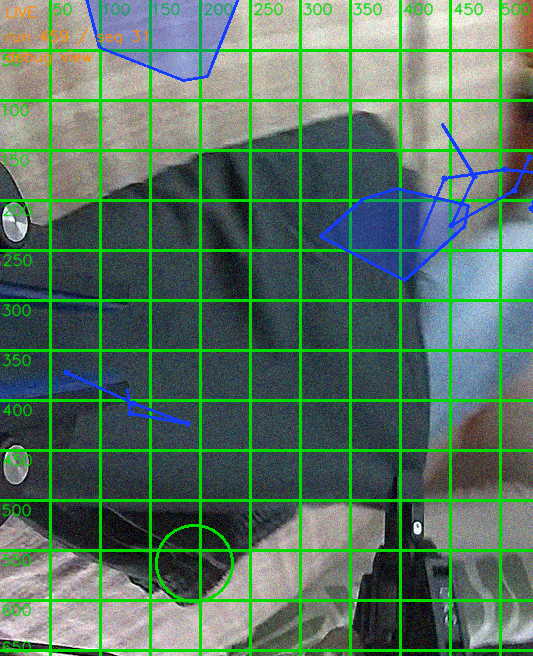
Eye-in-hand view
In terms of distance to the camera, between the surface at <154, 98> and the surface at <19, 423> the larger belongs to the surface at <154, 98>.
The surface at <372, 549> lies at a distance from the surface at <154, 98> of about 66 cm.
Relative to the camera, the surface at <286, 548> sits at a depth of 49 cm.
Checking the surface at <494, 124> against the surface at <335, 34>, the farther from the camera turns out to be the surface at <494, 124>.
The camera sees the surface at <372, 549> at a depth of 68 cm.
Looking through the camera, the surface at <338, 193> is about 27 cm away.
